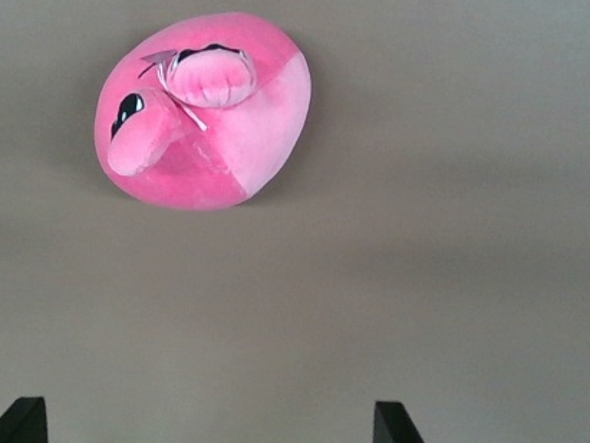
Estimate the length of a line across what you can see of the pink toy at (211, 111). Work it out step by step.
Real size ≈ 16.4 cm
Edges: (96, 111), (306, 111)
Size in pixels = 306 − 96 = 210 px
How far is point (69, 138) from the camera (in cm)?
53.8
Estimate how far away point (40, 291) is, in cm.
59.2
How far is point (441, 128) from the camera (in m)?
0.54
